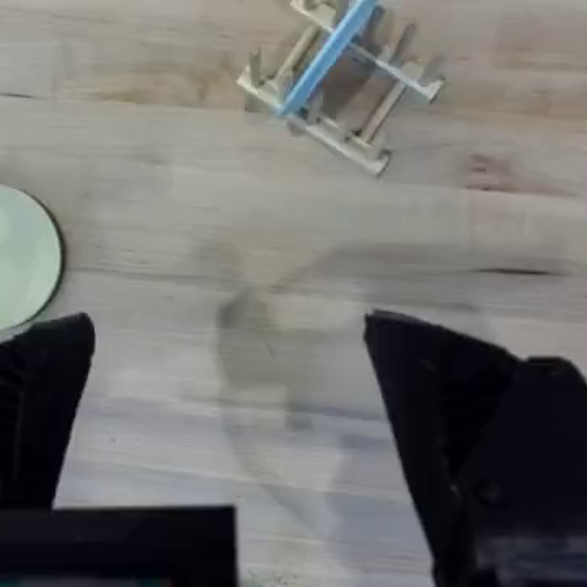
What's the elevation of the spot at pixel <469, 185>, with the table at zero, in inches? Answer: 0.0 inches
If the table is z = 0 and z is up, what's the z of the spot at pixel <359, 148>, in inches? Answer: 0.6 inches
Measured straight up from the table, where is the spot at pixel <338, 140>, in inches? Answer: 0.7 inches
